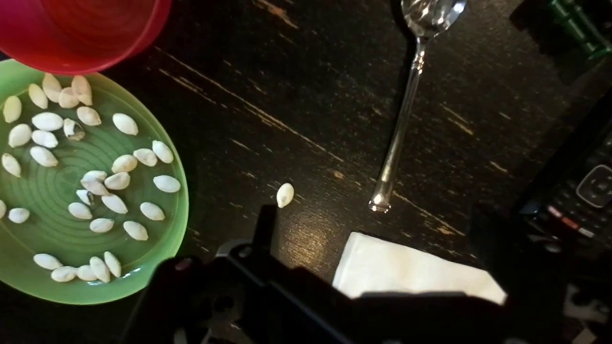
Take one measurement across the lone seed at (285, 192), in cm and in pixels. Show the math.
Actual span ≈ 1.8 cm
Edges: (285, 183), (285, 206)
Apparent span = 206 - 183 = 23 px
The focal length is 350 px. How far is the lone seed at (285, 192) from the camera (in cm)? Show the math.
Depth = focal length * actual span / apparent span = 350 * 1.8 / 23 = 27.4 cm
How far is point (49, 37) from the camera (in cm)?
23.4
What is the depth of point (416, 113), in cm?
25.4
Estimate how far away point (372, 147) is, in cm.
26.1
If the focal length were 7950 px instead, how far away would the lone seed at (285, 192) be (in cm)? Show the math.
Depth = focal length * actual span / apparent span = 7950 * 1.8 / 23 = 622.2 cm
